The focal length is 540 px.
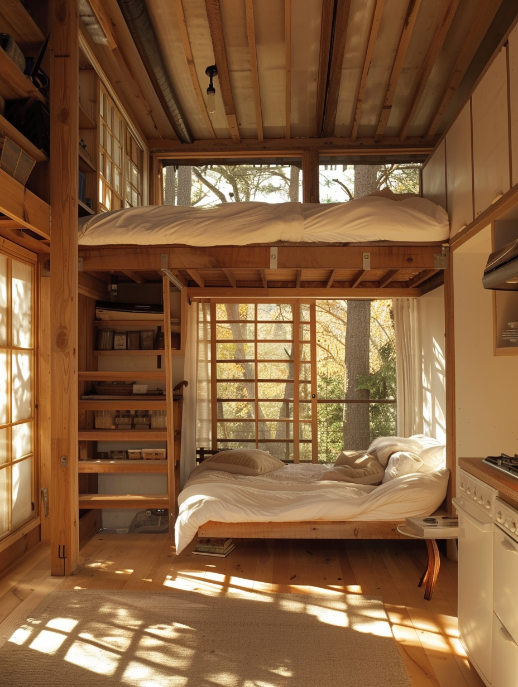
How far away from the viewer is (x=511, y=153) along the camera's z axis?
2.64 metres

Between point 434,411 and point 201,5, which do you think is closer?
point 201,5

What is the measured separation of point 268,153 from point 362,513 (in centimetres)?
355

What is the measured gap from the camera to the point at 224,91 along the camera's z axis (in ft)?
14.4

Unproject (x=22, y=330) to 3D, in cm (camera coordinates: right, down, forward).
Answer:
(-176, -10, 403)

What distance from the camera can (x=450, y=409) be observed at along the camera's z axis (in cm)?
388

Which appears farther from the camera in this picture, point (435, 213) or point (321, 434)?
point (321, 434)

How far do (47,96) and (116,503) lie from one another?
9.79 ft

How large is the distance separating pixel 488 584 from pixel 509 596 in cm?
24

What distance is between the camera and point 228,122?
16.3 feet

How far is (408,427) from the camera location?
5488 millimetres

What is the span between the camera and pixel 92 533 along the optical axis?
181 inches

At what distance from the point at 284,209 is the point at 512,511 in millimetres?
2554

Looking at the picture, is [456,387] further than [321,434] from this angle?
No

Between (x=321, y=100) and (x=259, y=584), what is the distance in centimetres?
387

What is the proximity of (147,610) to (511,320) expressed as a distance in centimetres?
254

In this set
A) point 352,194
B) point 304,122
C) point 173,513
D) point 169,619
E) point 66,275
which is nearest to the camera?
point 169,619

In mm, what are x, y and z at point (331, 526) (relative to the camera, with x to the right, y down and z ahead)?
(506, 1270, 3748)

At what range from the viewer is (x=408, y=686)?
7.51 ft

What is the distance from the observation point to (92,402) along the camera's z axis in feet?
14.3

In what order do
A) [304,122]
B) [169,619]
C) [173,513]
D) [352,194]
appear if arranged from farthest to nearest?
[352,194] > [304,122] > [173,513] > [169,619]

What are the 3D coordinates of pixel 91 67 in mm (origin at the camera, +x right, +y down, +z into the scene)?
(-1318, -2173, 4238)

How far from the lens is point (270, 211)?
3.81 meters
